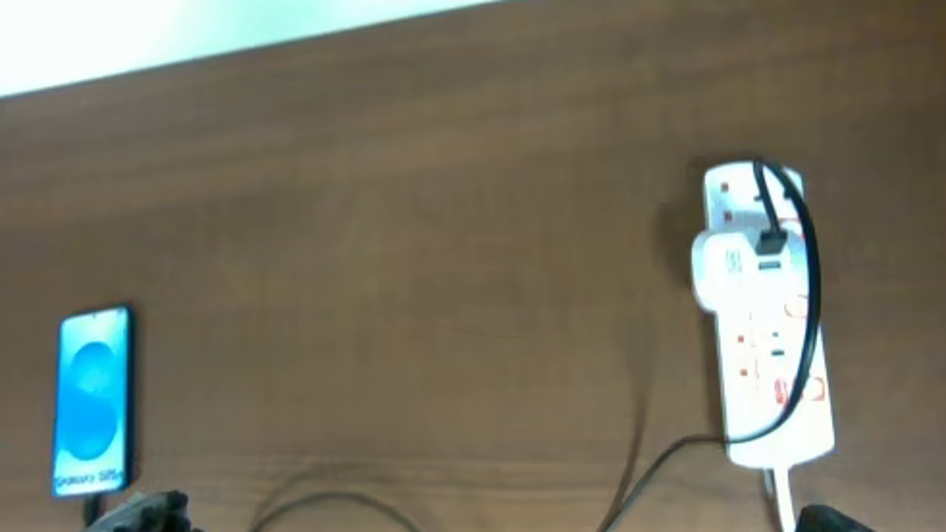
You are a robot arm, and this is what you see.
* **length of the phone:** 15.8cm
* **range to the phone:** 52.8cm
